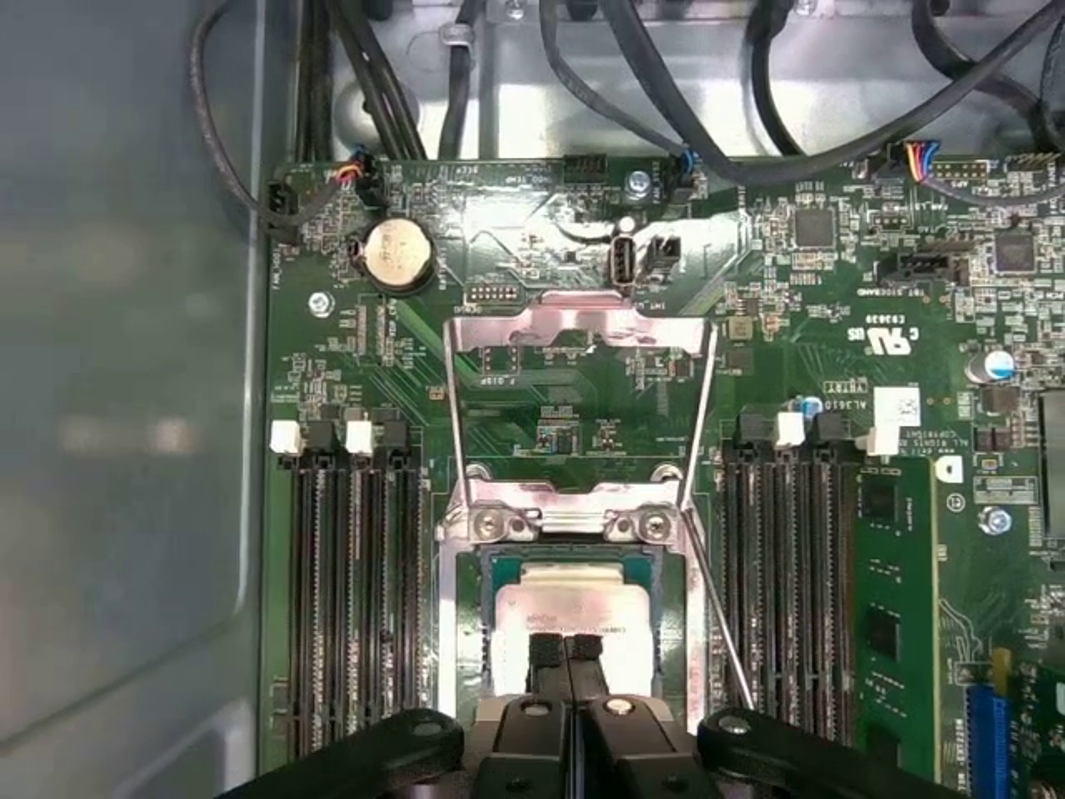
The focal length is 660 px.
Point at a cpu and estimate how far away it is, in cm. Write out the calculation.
Location: (576, 596)
Opposite edges: (493, 627), (651, 629)
Apparent size = sqrt((651 - 493)**2 + (629 - 627)**2) = 158 px
Real size ~ 4.3 cm
Depth = focal length * real size / apparent size = 660 * 4.3 / 158 = 18.0 cm
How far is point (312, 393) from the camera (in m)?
0.20
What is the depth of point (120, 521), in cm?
13.4
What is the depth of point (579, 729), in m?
0.12
